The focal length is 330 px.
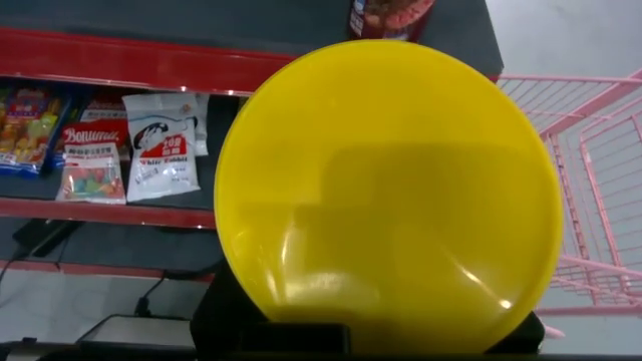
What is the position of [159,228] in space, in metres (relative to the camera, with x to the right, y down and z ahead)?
(-0.498, 0.137, 1.029)

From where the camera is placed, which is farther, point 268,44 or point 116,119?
point 116,119

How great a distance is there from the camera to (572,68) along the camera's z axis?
1.72 m

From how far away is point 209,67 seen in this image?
11.04 inches

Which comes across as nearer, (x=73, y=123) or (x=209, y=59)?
(x=209, y=59)

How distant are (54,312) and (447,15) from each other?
129.4 cm

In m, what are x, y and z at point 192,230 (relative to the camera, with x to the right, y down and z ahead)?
(-0.398, 0.145, 1.034)

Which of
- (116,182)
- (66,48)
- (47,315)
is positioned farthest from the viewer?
(47,315)

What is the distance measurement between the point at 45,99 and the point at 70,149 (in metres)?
0.14

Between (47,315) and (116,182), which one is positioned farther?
(47,315)

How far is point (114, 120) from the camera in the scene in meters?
0.67

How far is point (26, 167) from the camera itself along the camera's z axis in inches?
24.75

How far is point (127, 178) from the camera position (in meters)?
0.66

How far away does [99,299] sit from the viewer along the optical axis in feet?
3.37

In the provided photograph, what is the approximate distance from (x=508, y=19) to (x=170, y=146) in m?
2.00

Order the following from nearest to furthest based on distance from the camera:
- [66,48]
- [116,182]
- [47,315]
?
[66,48], [116,182], [47,315]

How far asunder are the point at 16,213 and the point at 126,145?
26.0cm

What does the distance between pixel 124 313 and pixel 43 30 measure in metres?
0.99

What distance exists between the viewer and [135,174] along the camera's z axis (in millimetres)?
645

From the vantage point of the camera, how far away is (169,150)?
25.67 inches

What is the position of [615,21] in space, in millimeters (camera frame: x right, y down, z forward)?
(1750, -966, 1906)

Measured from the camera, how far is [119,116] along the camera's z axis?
678mm

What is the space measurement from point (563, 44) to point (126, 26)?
2.25 metres
